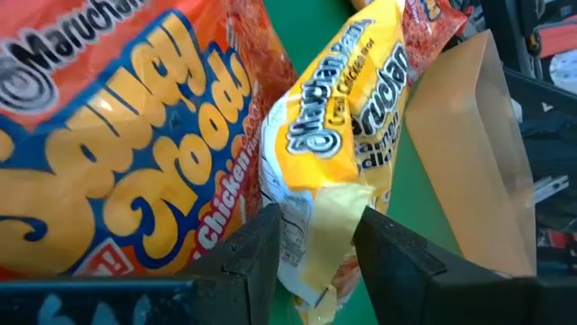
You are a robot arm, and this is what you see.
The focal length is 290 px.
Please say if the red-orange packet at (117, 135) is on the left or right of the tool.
Left.
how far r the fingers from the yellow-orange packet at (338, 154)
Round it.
3 cm.
